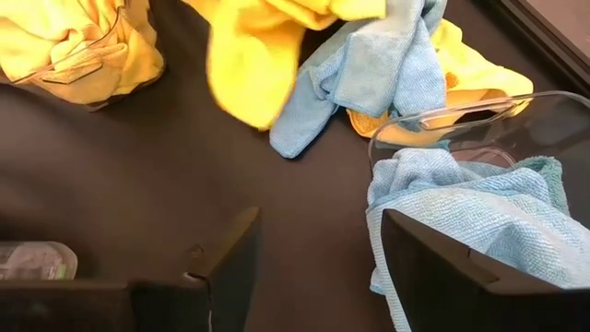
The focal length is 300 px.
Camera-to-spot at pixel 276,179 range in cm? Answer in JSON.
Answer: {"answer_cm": 36.3}
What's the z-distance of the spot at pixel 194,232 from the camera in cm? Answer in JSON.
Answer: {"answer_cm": 36.8}
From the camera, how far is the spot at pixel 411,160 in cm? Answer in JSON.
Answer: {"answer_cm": 22.1}
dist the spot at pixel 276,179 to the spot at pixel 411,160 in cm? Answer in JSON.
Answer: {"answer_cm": 18.1}
